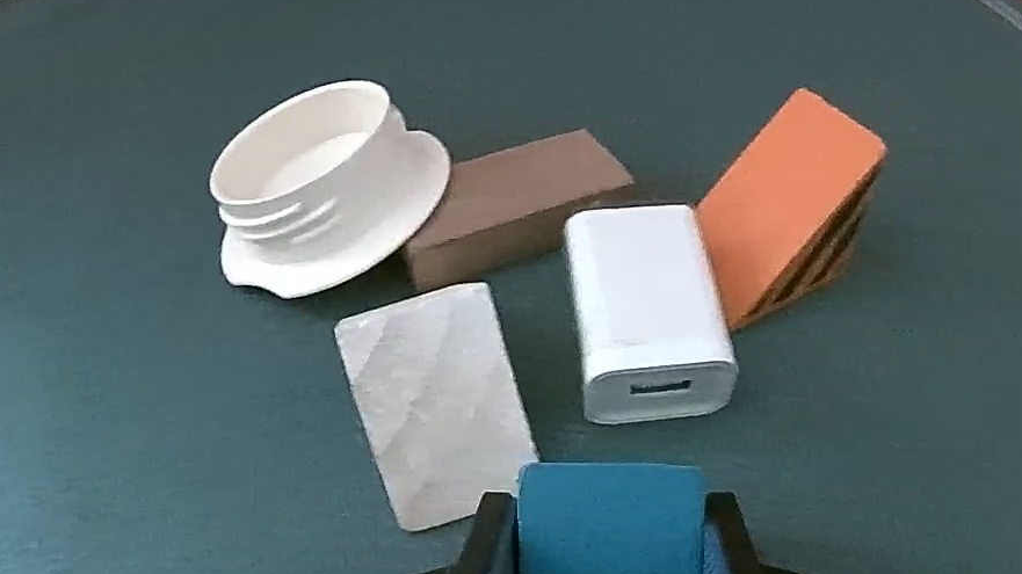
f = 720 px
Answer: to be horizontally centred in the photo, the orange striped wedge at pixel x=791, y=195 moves left.
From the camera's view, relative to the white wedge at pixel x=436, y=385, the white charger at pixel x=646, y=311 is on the right.
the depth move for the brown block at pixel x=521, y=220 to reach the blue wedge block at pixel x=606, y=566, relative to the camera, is closer
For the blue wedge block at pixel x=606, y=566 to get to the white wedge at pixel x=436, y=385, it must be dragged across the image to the left.
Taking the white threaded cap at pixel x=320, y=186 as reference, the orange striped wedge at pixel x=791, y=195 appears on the right side in the photo.
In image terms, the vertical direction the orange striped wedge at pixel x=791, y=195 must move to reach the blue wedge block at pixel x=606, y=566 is down.
